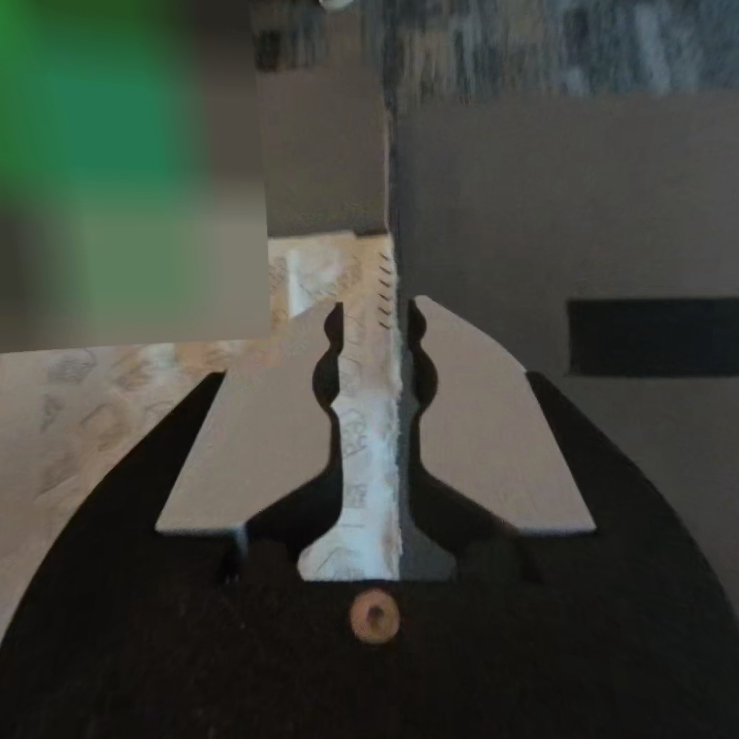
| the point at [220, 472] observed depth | 74 mm |
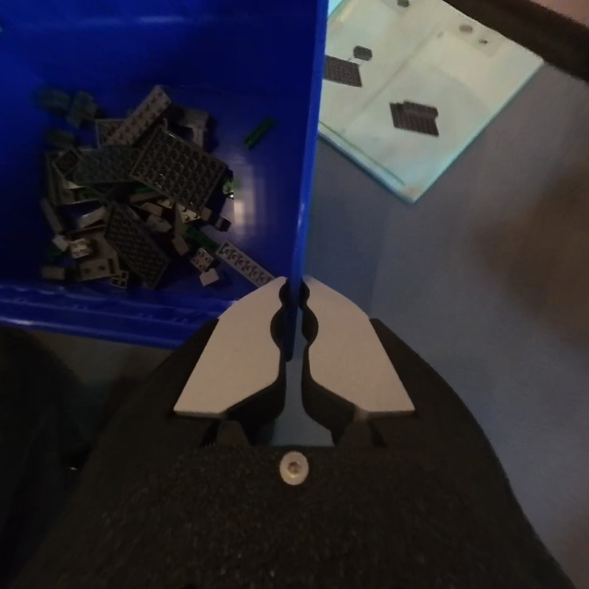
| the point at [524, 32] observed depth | 234 mm |
